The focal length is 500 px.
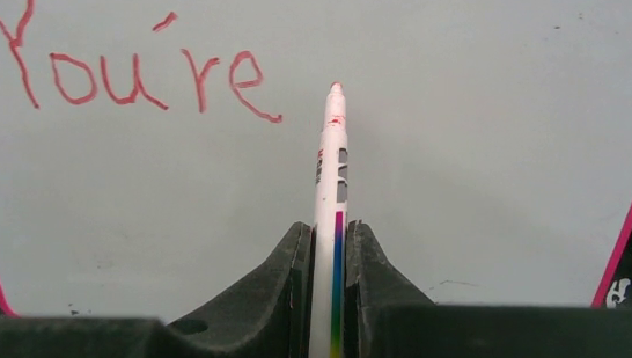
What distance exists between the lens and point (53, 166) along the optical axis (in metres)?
0.311

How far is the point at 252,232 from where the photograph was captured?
320 mm

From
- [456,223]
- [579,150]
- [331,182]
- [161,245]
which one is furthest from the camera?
[161,245]

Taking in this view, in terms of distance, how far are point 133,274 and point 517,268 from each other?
25.4 centimetres

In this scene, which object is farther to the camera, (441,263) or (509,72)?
(441,263)

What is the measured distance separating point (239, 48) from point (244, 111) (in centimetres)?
3.5

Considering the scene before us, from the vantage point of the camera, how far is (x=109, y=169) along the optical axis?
0.308 m

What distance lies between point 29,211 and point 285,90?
0.607ft

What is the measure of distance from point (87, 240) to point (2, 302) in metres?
0.093

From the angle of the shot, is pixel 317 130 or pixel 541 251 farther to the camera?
pixel 541 251

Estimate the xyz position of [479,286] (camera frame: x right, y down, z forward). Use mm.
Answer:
(109, 71, 325)

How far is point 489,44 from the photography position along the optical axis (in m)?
0.251

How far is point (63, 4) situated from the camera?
0.263m

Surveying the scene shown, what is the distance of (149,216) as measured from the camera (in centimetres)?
32.2

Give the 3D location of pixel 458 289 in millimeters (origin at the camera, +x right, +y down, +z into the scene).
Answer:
(95, 73, 327)

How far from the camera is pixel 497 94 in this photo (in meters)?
0.263

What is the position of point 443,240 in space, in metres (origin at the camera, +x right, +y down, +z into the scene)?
(0.081, 0.039, 0.310)

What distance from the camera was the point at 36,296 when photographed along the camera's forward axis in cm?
36.3

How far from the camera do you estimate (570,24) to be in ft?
0.794

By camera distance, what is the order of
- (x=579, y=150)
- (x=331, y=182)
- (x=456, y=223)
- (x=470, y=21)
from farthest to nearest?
(x=456, y=223), (x=579, y=150), (x=470, y=21), (x=331, y=182)

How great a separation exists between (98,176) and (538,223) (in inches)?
10.57

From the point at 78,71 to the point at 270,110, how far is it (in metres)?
0.105

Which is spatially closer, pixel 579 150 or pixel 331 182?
pixel 331 182
